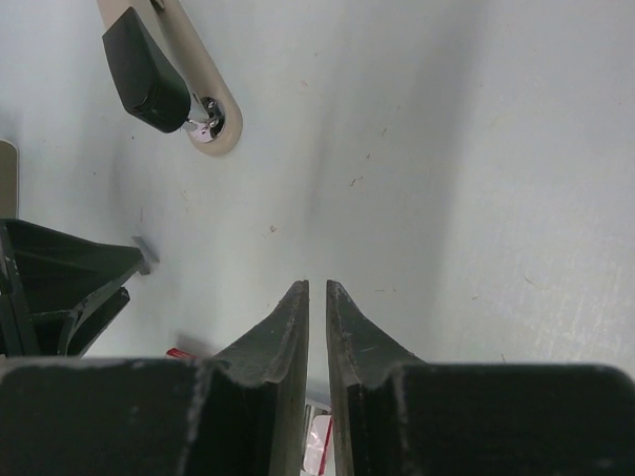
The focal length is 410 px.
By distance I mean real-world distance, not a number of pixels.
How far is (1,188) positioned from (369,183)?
0.978 ft

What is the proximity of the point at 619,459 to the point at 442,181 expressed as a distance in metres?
0.19

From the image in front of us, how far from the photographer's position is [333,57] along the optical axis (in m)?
0.23

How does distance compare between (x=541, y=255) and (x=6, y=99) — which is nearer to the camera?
(x=541, y=255)

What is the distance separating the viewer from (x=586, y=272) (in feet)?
0.61

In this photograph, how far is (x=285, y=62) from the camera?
24.3 centimetres

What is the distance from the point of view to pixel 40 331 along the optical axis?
174 mm

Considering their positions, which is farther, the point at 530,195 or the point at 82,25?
the point at 82,25

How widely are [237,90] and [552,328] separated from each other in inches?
8.65

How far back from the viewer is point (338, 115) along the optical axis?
231 millimetres

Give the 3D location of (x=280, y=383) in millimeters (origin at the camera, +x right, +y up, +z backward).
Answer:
(-6, -23, -64)

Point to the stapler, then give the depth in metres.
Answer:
(163, 66), 0.209 metres

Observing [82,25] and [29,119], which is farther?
[29,119]

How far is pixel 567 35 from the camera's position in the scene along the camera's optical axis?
0.614ft

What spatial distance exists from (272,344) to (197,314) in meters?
0.20

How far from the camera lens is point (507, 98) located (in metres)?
0.20

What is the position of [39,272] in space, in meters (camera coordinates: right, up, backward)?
(-0.129, -0.016, -0.189)

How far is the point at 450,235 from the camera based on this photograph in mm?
209
